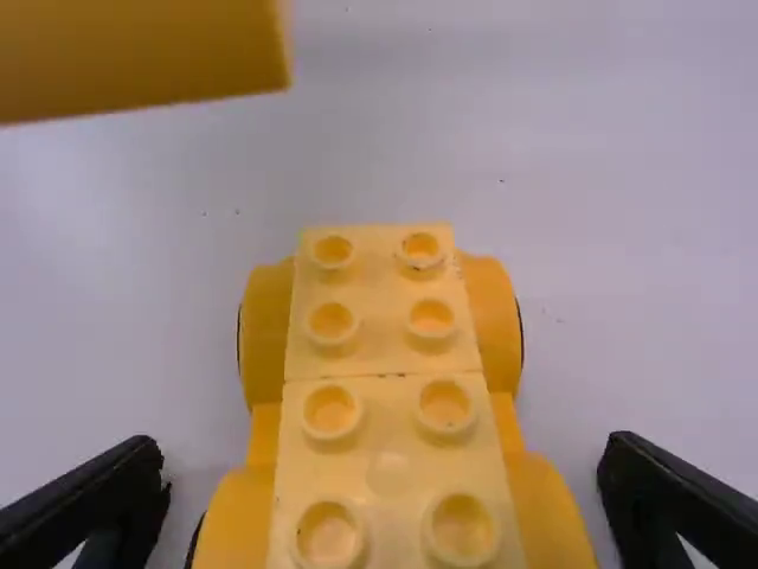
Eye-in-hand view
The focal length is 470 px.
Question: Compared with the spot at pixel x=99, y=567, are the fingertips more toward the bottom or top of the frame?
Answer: top

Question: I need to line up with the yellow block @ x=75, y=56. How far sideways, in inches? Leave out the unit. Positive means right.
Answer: -0.9

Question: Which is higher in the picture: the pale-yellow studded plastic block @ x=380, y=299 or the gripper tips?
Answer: the pale-yellow studded plastic block @ x=380, y=299

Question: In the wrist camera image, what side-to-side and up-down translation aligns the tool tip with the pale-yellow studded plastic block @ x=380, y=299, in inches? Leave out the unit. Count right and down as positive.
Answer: (0.0, -1.4)

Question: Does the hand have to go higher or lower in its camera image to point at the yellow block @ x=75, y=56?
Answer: up

